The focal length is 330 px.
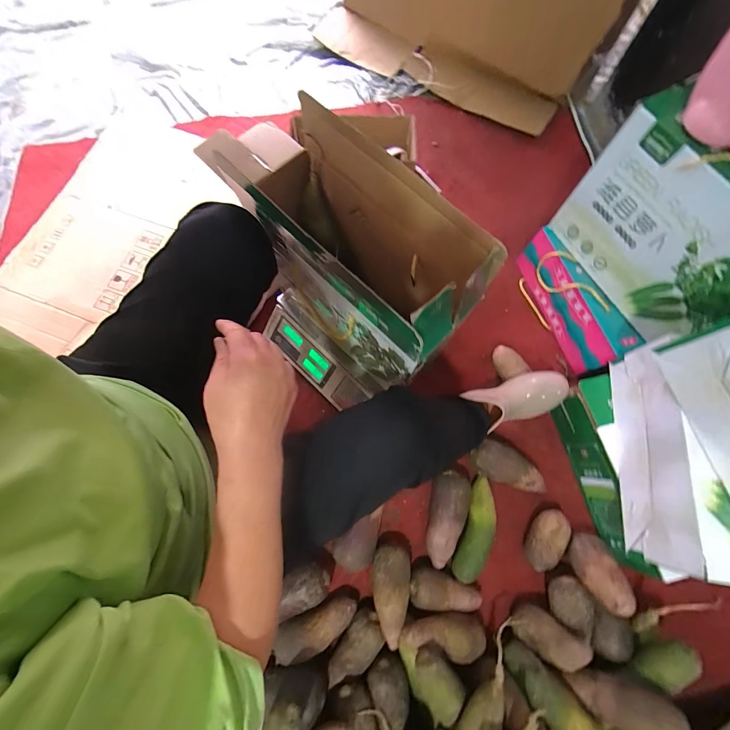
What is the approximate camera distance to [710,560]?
42.2 centimetres

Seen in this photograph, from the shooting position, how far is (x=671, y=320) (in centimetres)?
60.3

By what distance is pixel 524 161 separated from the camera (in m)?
1.078

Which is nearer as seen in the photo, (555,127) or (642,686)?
(642,686)

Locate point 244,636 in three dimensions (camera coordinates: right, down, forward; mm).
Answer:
(-88, 198, 239)

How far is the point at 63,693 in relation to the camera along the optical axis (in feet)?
0.469

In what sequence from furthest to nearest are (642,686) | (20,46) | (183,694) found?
(20,46) > (642,686) > (183,694)

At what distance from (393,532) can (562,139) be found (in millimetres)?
1264

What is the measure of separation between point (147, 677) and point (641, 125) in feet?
2.762

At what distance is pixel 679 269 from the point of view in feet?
1.837

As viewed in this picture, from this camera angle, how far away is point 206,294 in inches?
17.69

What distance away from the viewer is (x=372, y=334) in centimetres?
47.1

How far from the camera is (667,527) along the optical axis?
0.489 meters

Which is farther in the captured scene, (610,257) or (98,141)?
(98,141)

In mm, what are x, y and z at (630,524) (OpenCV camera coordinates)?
(455, 274, 563)

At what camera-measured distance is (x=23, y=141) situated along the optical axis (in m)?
1.039

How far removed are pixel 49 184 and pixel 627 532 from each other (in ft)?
5.549

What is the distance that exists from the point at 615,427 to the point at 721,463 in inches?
6.60

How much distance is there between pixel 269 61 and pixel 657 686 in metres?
2.024

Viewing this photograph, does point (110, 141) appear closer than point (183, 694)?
No

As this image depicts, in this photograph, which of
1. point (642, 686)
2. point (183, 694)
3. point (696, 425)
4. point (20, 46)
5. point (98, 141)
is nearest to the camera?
point (183, 694)

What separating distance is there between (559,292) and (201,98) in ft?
4.336

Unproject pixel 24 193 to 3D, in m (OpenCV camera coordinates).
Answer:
(-1.027, -0.517, 0.990)
